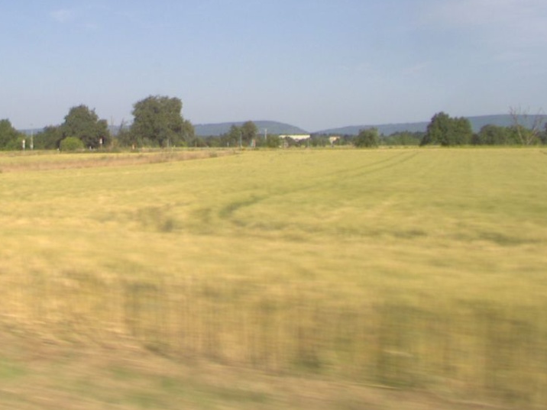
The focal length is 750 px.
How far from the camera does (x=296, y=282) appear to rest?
21.0 feet

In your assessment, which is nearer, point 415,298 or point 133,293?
point 415,298

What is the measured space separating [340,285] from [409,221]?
10.2m

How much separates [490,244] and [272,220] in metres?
5.09

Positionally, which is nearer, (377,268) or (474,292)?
(474,292)

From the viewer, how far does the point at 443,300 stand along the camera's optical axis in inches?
235

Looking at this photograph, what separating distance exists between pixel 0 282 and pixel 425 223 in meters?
10.7

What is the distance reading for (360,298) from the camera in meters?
6.58

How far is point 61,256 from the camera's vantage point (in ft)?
24.2

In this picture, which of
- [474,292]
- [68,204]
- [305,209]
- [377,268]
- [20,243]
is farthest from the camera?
[68,204]

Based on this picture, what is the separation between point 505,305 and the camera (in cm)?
594

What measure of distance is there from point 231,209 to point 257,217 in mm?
4174

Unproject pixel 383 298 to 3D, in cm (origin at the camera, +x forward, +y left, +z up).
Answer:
(623, -80, -69)

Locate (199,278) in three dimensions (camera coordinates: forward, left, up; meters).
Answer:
(6.68, 0.66, -0.62)

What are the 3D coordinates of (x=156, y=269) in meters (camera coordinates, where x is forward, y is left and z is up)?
(6.89, 1.08, -0.57)

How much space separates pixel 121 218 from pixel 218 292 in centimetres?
1021

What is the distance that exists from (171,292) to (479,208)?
47.6 feet

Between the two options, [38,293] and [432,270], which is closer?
[38,293]

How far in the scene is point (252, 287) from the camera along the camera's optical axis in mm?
6288

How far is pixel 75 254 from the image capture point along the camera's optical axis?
297 inches

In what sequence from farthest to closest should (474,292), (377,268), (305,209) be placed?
1. (305,209)
2. (377,268)
3. (474,292)

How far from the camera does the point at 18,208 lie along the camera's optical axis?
1824 cm

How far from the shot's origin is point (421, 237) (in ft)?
47.8
